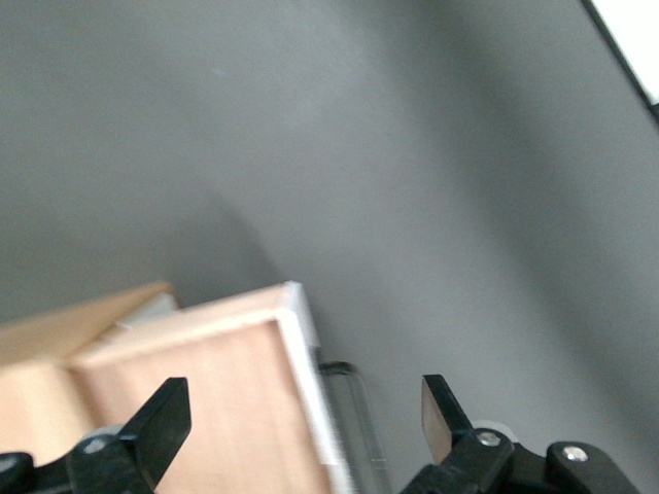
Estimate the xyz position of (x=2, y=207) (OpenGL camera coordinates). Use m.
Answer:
(-0.409, 0.055, -0.490)

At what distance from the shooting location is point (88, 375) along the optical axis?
0.330m

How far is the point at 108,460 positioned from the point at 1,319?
0.574 metres

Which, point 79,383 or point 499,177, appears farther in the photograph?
point 499,177

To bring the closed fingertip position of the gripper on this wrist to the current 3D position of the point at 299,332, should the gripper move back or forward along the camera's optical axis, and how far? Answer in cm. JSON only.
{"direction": "forward", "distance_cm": 15.6}

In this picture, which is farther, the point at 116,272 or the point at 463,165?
the point at 116,272

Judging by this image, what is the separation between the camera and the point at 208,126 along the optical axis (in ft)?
1.500

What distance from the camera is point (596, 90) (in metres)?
0.429

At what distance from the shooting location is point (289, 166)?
18.20 inches

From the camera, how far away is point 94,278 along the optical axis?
50.4 centimetres

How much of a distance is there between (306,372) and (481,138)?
318 mm

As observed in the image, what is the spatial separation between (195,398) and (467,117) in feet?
1.360

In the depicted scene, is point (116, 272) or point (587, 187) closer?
point (587, 187)

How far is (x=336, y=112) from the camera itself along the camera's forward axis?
44.7 cm

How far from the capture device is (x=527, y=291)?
1.573 feet

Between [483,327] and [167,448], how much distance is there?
43.6cm

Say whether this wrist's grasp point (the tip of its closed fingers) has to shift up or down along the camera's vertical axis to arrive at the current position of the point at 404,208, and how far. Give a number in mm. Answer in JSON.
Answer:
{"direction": "up", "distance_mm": 112}

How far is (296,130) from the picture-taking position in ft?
1.487

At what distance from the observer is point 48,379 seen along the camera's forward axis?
0.295m

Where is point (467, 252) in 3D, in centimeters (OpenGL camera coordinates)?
(16.1, -0.1, -47.4)

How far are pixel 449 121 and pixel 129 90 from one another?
365 mm

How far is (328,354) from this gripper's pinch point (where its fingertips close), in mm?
351

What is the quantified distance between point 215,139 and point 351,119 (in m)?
0.158

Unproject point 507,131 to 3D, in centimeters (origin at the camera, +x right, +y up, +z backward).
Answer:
(19.5, 13.4, -44.3)

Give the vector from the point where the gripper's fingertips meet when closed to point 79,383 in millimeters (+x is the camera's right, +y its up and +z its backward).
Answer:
(-193, -44, -154)
